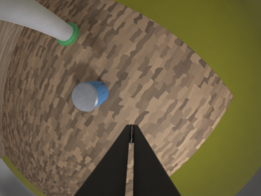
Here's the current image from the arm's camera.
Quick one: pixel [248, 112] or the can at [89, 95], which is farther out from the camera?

pixel [248, 112]

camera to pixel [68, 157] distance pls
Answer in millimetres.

414 millimetres

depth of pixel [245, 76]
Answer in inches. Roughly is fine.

36 inches

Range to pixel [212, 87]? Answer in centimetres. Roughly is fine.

34 centimetres

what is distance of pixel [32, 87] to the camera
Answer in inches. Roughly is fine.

15 inches

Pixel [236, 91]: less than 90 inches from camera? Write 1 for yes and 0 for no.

1

